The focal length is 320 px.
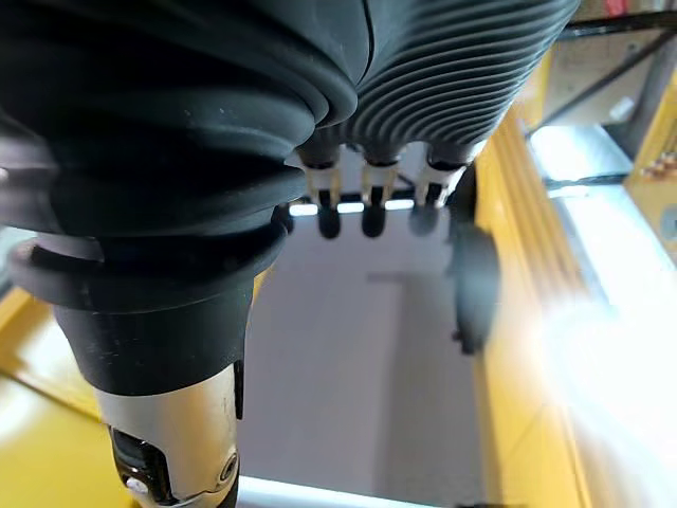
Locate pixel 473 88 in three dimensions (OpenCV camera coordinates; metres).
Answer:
(0.029, -0.039, 0.068)

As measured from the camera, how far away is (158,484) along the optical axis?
8.1cm

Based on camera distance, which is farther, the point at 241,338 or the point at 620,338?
the point at 620,338

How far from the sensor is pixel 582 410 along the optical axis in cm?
25.6

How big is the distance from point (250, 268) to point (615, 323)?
1.262ft

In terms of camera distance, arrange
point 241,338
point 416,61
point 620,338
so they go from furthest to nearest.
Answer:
point 620,338
point 241,338
point 416,61

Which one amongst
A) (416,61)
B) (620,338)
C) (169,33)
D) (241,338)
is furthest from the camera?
(620,338)

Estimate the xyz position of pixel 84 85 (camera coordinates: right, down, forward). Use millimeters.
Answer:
(-31, -23, 40)

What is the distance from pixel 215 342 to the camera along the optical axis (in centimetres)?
7.2

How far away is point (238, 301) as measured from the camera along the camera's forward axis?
0.243 feet

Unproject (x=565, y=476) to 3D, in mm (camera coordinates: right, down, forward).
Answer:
(172, 152, 241)

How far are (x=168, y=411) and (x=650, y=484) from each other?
0.332m

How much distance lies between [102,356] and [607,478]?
0.315 m

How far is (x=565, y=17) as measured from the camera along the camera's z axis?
0.056 m

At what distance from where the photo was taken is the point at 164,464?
8.0 centimetres

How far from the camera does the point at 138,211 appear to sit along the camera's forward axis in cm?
4.8

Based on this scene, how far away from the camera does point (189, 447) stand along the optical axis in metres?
0.080

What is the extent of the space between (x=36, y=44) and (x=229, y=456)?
95mm

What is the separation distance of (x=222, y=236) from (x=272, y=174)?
0.052 ft

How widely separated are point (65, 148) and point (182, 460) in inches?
2.92

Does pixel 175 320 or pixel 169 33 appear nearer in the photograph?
pixel 169 33

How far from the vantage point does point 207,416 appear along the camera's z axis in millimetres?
79
